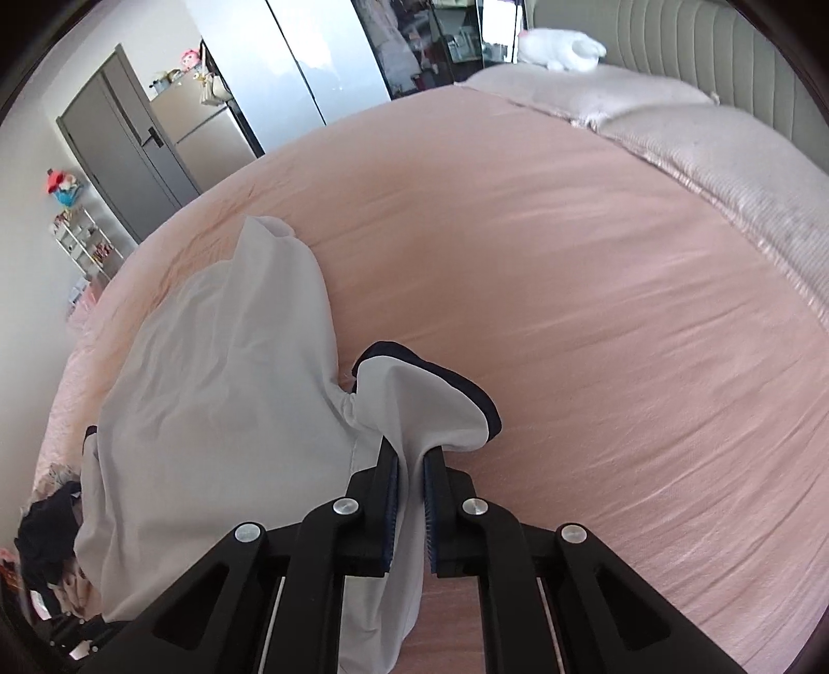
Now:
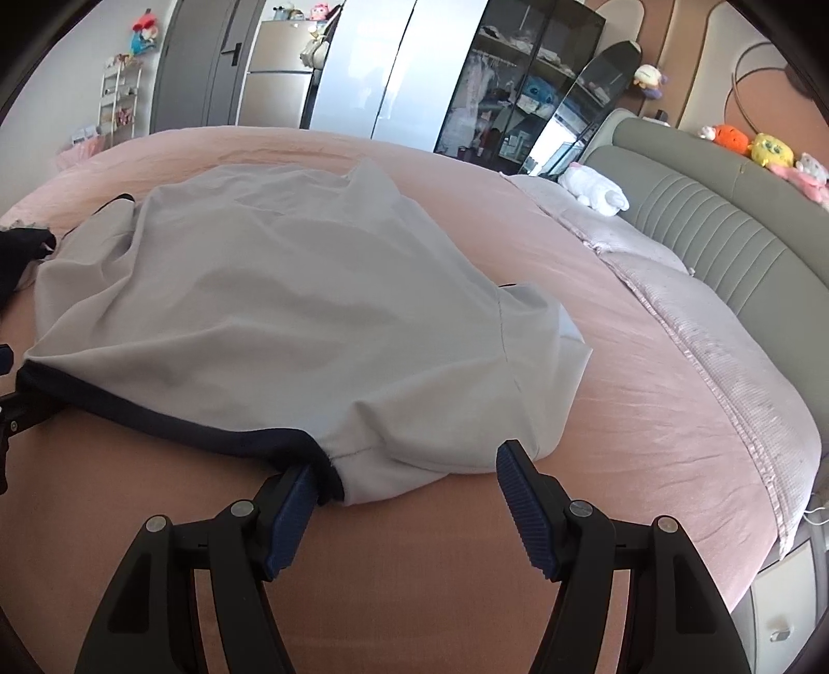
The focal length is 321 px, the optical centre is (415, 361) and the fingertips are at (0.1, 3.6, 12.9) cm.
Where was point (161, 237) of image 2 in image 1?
[120, 468]
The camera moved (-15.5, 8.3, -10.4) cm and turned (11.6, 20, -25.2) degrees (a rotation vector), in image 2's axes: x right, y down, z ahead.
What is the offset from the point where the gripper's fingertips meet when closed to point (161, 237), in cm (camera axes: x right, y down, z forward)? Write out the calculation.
Same point in image 1: (120, 468)
Lens distortion: too large to triangulate
Estimated depth ≈ 16.7 cm
Right of the camera ≈ -18.7 cm
Down from the camera ≈ -9.2 cm
From the fingertips = (right, down, depth) - fingertips = (-18.7, -9.2, 16.7) - (0.1, 3.6, 12.9) = (-18.8, -12.8, 3.8) cm
Would the fingertips close on that exact spot? no
